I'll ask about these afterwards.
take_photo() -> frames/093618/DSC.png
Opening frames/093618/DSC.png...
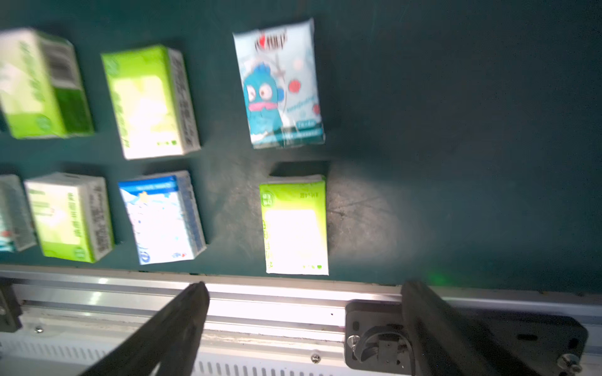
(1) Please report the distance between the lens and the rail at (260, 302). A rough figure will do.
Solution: 218 mm
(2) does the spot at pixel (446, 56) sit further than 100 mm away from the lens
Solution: yep
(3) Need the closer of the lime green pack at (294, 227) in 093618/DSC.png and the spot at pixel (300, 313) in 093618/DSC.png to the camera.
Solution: the lime green pack at (294, 227) in 093618/DSC.png
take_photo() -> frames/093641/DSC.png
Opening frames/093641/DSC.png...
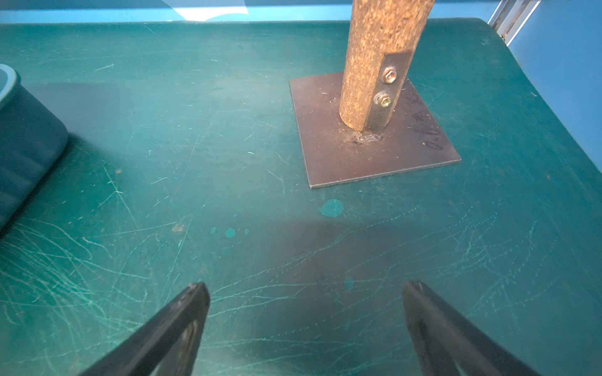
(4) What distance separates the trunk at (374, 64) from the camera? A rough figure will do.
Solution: 162 mm
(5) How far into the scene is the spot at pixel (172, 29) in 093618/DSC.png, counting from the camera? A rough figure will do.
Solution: 172 mm
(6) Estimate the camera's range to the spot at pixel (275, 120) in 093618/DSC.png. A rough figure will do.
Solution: 156 mm
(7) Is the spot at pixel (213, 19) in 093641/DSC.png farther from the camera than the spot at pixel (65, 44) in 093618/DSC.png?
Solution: yep
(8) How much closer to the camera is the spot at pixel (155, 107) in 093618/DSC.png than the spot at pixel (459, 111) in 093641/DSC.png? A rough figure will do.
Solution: 73 mm
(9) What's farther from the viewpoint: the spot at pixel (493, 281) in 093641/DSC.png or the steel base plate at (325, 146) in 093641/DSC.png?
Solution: the steel base plate at (325, 146) in 093641/DSC.png
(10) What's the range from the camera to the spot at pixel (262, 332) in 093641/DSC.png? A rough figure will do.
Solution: 140 mm
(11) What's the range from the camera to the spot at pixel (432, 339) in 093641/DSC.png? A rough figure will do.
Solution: 81 mm
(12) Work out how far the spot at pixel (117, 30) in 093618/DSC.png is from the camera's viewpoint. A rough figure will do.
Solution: 177 mm
